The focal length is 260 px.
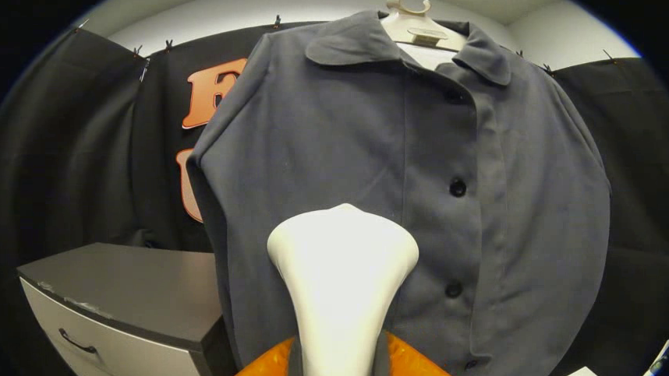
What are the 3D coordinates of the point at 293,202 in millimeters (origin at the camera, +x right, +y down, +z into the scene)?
(-32, 12, 199)

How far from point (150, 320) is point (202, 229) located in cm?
76.5

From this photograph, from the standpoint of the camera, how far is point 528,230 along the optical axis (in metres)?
0.191

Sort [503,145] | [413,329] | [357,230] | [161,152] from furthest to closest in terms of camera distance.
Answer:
[161,152], [503,145], [413,329], [357,230]

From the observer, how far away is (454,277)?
18.6cm

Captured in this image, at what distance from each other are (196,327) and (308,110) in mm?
251

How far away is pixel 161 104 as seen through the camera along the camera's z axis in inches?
35.74

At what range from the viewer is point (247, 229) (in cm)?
18.2

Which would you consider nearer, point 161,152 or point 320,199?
point 320,199

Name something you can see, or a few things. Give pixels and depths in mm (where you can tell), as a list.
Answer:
- garment steamer (341, 307): 118 mm
- grey shirt (395, 176): 201 mm
- pale hanger (415, 20)

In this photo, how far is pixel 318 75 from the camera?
22.5 centimetres

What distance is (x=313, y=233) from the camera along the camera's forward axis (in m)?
0.151

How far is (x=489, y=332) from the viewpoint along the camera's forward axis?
0.564 feet

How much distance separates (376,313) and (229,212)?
123 mm

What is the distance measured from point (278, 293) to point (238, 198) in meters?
0.090

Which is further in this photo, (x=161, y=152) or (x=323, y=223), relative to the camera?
(x=161, y=152)

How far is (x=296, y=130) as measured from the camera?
0.697 ft

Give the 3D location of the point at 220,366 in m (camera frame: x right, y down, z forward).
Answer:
(-0.120, 0.199, 0.176)
